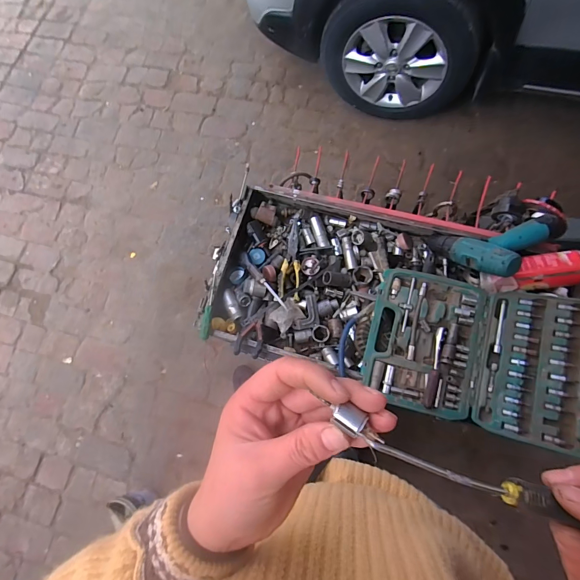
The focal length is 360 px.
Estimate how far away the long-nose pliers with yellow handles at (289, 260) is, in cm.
78.4
